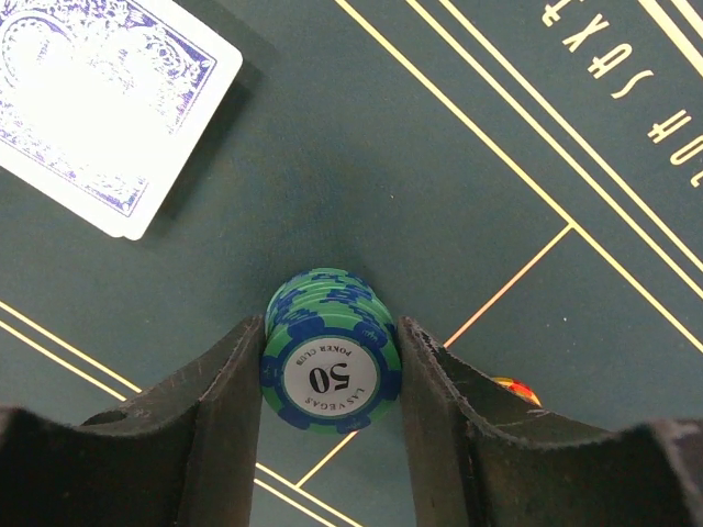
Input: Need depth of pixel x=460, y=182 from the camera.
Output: 156 millimetres
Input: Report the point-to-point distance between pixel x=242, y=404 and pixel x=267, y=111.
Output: 88 millimetres
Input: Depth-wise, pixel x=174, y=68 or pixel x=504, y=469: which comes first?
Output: pixel x=504, y=469
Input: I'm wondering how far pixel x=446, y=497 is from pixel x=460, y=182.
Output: 100 millimetres
